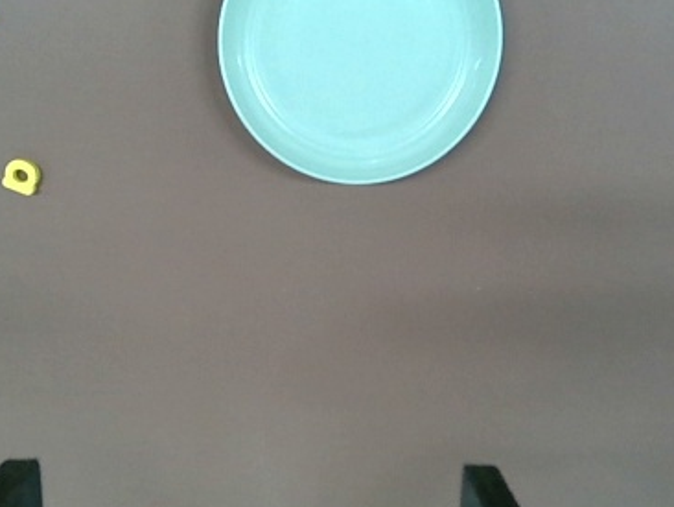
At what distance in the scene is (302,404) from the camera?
2.006 feet

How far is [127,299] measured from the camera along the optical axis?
57.5 centimetres

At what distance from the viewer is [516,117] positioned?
54.0 cm

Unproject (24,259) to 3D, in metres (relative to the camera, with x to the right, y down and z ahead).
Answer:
(-0.250, 0.004, 0.560)

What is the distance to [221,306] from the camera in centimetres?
58.0

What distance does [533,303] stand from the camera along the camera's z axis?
0.589m

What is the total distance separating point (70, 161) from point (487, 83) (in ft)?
1.039

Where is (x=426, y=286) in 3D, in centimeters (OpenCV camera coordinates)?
(7.1, 2.6, 58.1)

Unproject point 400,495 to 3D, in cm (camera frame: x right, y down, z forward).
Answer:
(5.6, 21.3, 64.3)

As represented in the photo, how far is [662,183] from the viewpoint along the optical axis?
56.1cm

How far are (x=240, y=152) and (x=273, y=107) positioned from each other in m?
0.045

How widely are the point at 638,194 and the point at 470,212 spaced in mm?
131

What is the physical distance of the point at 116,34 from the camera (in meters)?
0.508

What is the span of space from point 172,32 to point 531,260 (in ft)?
1.080

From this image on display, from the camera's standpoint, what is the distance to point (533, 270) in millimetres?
580

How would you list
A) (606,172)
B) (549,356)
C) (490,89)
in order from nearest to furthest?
(490,89) < (606,172) < (549,356)

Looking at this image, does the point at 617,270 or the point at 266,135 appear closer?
the point at 266,135

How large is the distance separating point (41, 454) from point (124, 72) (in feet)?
1.117

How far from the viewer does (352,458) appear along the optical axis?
0.630 m

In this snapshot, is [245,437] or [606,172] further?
[245,437]

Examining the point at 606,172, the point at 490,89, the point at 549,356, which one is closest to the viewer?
the point at 490,89

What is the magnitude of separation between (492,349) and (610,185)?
0.162 meters

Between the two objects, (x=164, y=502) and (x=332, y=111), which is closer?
(x=332, y=111)
